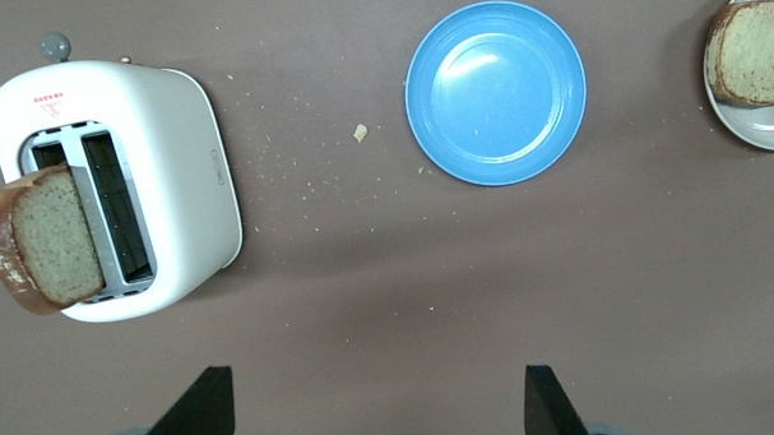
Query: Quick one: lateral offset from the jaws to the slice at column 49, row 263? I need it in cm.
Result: 26.2 centimetres left
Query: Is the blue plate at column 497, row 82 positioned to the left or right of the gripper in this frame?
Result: Right
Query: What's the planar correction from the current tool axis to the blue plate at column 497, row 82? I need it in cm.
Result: 10.5 centimetres right / 14.7 centimetres up
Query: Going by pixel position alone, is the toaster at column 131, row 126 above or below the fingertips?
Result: Above
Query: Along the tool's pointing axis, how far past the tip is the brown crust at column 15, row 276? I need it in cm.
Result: 17.8 centimetres
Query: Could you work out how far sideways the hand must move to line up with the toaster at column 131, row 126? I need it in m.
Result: 0.219 metres left
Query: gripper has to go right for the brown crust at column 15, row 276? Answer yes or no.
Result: No
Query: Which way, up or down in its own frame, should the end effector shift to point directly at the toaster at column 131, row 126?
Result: Up
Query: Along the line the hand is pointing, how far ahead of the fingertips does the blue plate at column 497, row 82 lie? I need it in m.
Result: 0.402 metres
